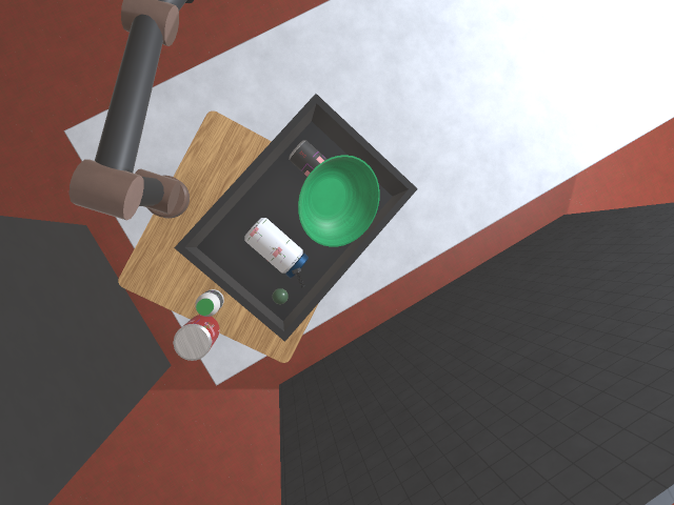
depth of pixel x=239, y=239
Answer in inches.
Around 35.8 inches
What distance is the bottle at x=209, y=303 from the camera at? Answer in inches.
Around 31.6 inches
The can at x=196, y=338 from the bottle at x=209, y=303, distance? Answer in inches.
Around 2.6 inches
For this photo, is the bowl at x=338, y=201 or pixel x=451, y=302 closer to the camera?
The bowl at x=338, y=201
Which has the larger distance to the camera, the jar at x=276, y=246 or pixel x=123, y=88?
The jar at x=276, y=246
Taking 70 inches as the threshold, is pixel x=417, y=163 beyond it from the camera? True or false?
False
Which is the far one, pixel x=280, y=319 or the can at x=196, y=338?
Pixel x=280, y=319
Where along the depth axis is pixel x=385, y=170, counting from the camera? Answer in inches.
Around 33.2 inches
